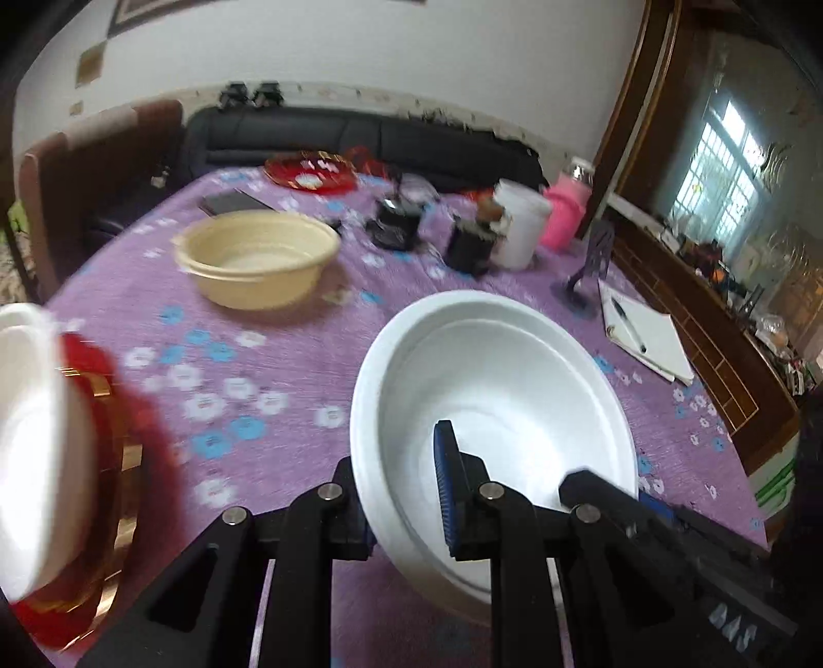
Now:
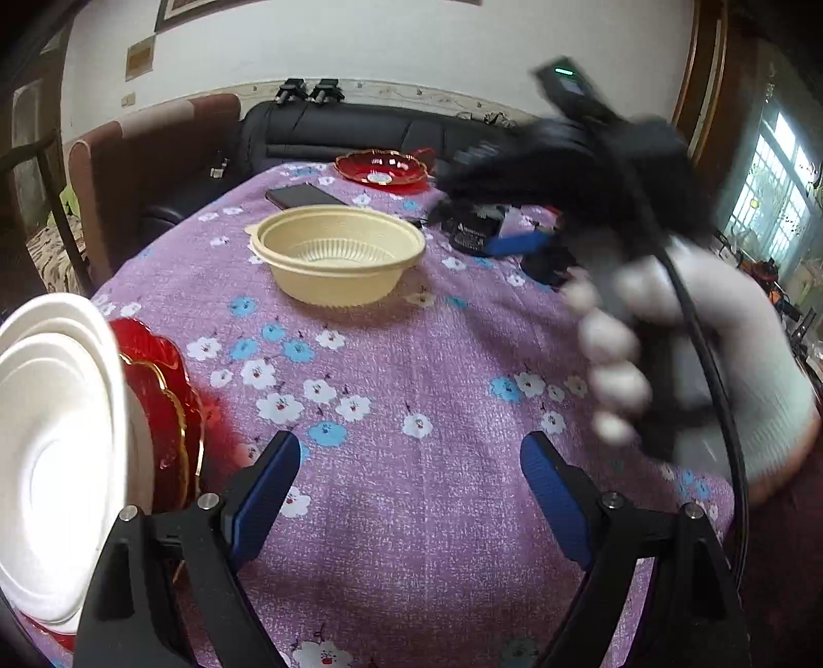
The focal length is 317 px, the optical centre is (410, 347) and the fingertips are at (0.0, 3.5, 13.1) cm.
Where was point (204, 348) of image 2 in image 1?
[138, 357]
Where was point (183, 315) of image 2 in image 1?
[119, 327]
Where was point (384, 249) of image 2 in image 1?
[301, 251]
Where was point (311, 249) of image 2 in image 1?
[234, 256]
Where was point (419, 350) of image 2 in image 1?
[332, 345]
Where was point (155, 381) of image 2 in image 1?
[93, 389]
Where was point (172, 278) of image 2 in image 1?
[109, 292]
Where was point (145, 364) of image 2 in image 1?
[84, 375]
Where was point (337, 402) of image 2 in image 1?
[256, 398]
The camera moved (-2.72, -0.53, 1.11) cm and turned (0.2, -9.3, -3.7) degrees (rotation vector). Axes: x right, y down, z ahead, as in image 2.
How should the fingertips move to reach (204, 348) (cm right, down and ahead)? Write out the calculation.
In image 1: (138, 357)
Lens distortion: too large to triangulate
Depth by eye ≈ 19.8 cm
Right of the camera ≈ -15.2 cm
Down from the camera ≈ 0.1 cm
Offset = (right, down, depth) - fingertips = (-15.2, 0.1, 19.8) - (0.0, 3.5, 13.1) = (-15.2, -3.4, 6.7) cm
Between the fingers? no
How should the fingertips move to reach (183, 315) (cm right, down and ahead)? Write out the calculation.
In image 1: (119, 327)
Lens distortion: too large to triangulate
Depth by eye ≈ 21.1 cm
Right of the camera ≈ -18.7 cm
Down from the camera ≈ -2.6 cm
Offset = (right, down, depth) - fingertips = (-18.7, -2.6, 21.1) - (0.0, 3.5, 13.1) = (-18.7, -6.1, 8.0) cm
Between the fingers? no
